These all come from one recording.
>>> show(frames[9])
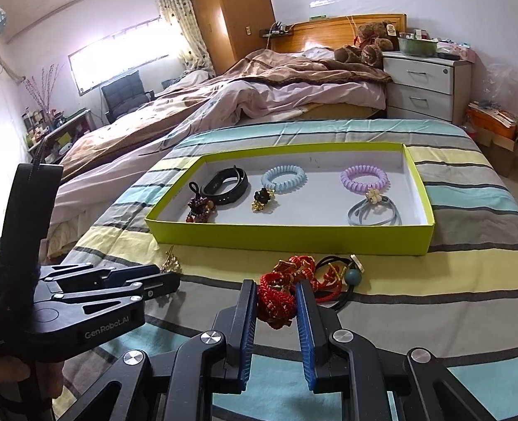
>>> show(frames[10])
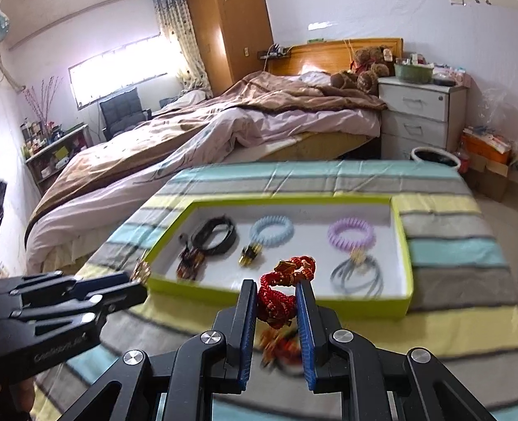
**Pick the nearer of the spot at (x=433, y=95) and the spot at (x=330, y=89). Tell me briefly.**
The spot at (x=433, y=95) is closest.

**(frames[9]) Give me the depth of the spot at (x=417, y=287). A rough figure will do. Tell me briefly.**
Its depth is about 158 mm.

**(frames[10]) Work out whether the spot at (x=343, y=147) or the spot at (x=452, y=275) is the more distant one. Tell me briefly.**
The spot at (x=343, y=147) is the farther one.

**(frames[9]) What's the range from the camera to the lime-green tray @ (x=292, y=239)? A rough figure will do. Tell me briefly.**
205 mm or so.

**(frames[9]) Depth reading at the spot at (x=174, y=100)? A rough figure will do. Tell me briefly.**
About 1556 mm.

